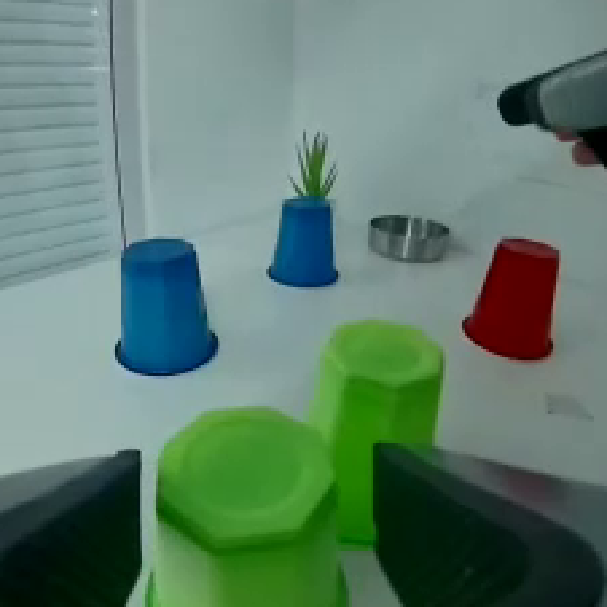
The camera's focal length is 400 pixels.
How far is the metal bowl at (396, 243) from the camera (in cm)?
48.7
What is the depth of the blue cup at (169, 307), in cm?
26.5
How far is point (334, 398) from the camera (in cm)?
14.7
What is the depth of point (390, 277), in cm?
41.6
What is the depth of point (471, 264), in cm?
45.1
